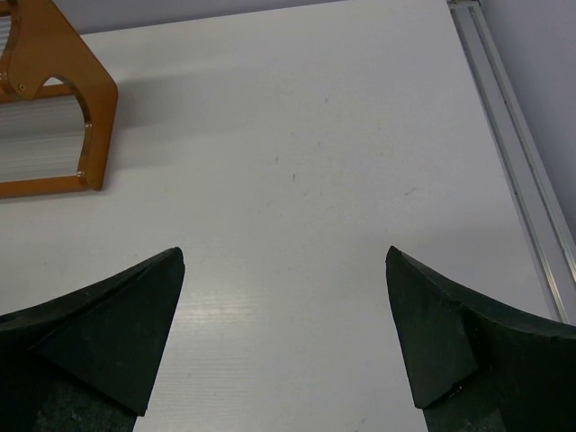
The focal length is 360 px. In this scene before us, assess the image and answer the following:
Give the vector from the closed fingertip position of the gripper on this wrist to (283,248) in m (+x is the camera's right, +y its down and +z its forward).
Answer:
(-0.009, 0.025, 0.286)

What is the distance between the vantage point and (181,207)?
1.540 ft

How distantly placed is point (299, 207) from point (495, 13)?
0.46 metres

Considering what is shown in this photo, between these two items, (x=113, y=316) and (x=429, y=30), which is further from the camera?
(x=429, y=30)

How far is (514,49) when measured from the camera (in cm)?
52.7

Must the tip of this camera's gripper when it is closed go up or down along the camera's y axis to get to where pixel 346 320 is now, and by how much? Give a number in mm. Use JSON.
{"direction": "down", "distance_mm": 102}

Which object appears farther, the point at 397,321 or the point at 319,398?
the point at 319,398

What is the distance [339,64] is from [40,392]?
54.9 centimetres

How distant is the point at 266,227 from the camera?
448mm

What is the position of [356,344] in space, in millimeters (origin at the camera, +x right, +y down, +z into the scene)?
(68, 143, 387)

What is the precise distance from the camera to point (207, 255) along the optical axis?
1.447 ft

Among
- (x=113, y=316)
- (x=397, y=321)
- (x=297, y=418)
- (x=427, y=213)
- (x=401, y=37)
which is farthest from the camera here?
(x=401, y=37)

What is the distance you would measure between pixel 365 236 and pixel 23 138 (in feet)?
1.74

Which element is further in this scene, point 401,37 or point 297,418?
point 401,37

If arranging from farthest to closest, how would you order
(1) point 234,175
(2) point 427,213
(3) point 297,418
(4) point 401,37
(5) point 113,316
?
1. (4) point 401,37
2. (1) point 234,175
3. (2) point 427,213
4. (3) point 297,418
5. (5) point 113,316

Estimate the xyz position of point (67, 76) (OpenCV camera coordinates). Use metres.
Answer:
(-0.286, -0.172, 0.440)

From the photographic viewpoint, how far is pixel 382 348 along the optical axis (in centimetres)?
38.2

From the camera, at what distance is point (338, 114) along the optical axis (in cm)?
50.3

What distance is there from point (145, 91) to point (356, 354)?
1.602 feet

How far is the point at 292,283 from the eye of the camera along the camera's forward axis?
1.373 feet

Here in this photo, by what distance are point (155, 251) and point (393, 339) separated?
1.006 feet

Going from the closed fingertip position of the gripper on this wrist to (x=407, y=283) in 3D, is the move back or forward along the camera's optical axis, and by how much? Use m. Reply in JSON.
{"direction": "back", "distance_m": 0.029}

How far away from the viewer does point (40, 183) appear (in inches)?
18.79

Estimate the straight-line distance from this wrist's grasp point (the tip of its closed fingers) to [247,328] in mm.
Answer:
282

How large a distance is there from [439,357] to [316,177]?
385mm

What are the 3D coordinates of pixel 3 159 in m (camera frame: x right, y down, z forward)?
(-0.436, -0.081, 0.522)

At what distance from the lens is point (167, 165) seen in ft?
1.63
